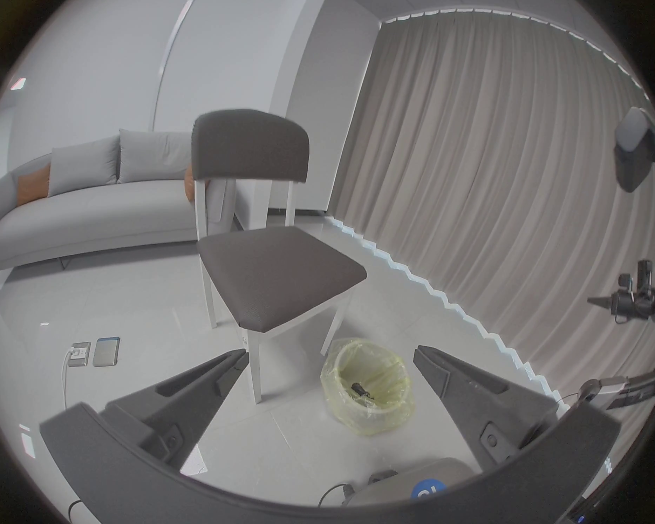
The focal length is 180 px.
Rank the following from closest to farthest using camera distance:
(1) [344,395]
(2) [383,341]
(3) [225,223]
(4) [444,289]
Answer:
(1) [344,395] → (2) [383,341] → (3) [225,223] → (4) [444,289]

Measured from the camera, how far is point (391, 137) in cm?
154.0

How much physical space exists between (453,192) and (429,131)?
2.033 ft

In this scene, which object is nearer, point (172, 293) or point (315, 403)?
point (315, 403)

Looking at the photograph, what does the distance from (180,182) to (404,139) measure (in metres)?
1.898

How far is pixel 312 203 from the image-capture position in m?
2.251

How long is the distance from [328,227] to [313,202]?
16.59 inches

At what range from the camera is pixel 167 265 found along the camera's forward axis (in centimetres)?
88.2

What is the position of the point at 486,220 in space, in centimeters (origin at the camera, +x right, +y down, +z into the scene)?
(120.9, -31.8, 109.0)

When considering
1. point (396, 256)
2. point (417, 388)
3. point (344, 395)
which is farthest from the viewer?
point (396, 256)

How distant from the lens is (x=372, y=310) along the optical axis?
1.043 metres

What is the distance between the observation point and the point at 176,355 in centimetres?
50.9

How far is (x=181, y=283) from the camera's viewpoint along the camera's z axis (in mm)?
809

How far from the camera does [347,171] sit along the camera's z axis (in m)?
2.081

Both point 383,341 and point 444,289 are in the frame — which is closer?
point 383,341

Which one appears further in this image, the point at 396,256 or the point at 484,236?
the point at 396,256

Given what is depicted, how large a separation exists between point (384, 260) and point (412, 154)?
3.388 feet

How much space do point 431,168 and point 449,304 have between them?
1.155 meters

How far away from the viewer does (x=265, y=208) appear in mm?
1214

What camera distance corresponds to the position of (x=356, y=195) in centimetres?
200.6

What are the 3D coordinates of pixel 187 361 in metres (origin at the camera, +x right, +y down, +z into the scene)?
(-0.519, 0.369, 0.513)

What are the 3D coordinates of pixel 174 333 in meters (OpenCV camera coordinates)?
(-0.636, 0.296, 0.579)

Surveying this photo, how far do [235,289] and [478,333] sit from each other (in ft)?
5.082
